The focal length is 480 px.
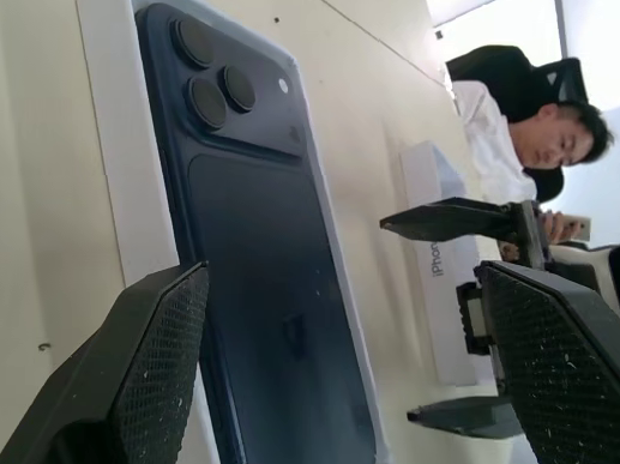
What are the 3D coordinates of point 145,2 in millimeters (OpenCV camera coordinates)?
(-53, -74, 150)

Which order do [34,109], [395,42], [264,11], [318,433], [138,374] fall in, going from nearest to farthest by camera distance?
1. [138,374]
2. [34,109]
3. [318,433]
4. [264,11]
5. [395,42]

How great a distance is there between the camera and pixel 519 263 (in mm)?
226

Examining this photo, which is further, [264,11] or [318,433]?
[264,11]

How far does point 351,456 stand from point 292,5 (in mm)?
244

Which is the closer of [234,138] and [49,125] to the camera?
[49,125]

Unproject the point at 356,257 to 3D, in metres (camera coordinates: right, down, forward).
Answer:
(0.027, 0.015, 0.272)

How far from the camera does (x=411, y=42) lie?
21.50 inches

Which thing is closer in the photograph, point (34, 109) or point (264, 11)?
point (34, 109)

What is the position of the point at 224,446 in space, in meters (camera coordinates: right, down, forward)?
(-0.023, 0.058, 0.125)

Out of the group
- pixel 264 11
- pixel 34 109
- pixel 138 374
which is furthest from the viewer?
pixel 264 11

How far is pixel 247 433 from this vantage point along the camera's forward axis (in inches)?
5.14

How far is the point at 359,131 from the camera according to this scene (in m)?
0.324

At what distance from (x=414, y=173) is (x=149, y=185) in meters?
0.293

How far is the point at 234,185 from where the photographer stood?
157 mm

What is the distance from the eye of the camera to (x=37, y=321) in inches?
4.19

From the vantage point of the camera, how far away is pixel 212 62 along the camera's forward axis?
0.531 ft

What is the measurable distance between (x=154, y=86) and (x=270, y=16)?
13.8 cm

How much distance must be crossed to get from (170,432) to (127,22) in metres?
0.111

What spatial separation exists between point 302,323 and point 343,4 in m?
0.283

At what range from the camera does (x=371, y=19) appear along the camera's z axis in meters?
0.422

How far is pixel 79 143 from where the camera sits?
0.426 feet
